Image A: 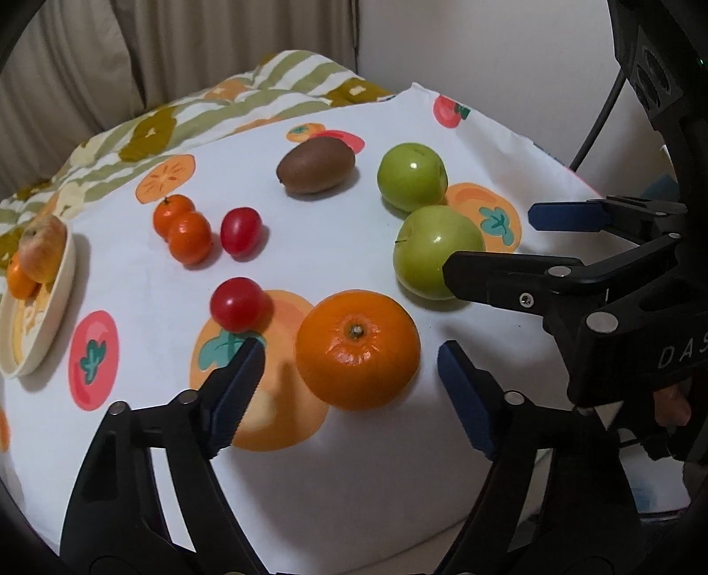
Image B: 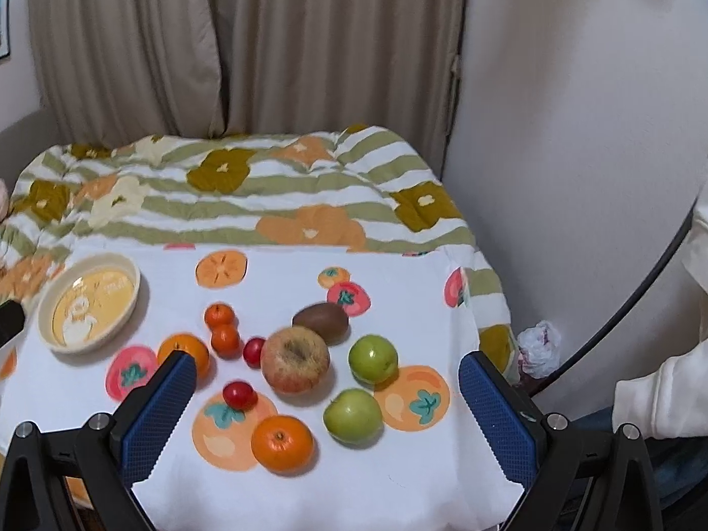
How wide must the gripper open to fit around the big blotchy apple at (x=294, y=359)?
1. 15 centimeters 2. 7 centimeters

2. 7 centimeters

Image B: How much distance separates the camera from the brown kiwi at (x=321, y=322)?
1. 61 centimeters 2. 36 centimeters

2. 36 centimeters

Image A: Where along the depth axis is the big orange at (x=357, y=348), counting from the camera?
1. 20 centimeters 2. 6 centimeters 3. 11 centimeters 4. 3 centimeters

3. 11 centimeters

